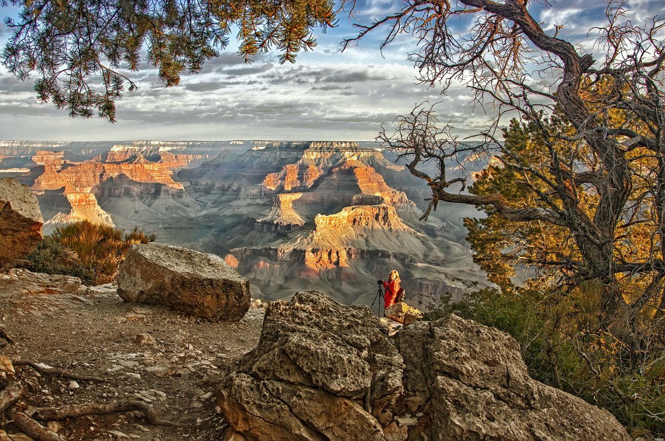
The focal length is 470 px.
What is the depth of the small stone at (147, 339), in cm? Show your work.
Opposite edges: (135, 338), (155, 339)
True size: about 25.9 cm
Size in pixels = sqrt((155 - 135)^2 + (339 - 338)^2) = 20 px
Distance = focal length * true size / size in pixels = 470 * 25.9 / 20 = 608.6 cm
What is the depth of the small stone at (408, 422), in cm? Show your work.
Opposite edges: (397, 420), (417, 421)
True size: about 14.8 cm
Size in pixels = sqrt((417 - 397)^2 + (421 - 420)^2) = 20 px
Distance = focal length * true size / size in pixels = 470 * 14.8 / 20 = 347.8 cm
